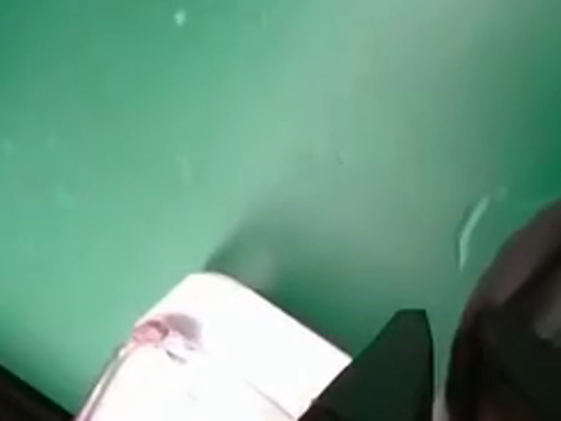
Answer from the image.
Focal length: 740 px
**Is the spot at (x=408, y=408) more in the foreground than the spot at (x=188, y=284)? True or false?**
True

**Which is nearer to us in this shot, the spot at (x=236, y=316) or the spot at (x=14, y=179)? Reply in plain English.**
Measured from the camera, the closer of the spot at (x=236, y=316) and the spot at (x=14, y=179) is the spot at (x=236, y=316).

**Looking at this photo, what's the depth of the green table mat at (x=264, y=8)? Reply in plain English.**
From the viewpoint of this photo, the green table mat at (x=264, y=8) is 7.0 inches away.

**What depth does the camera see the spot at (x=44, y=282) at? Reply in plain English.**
Seen from the camera, the spot at (x=44, y=282) lies at a depth of 8.9 inches.

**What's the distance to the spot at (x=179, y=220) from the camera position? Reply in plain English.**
The estimated depth of the spot at (x=179, y=220) from the camera is 8.1 inches.

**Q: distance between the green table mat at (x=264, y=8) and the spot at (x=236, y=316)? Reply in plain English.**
Measured point to point, the green table mat at (x=264, y=8) and the spot at (x=236, y=316) are 2.9 inches apart.

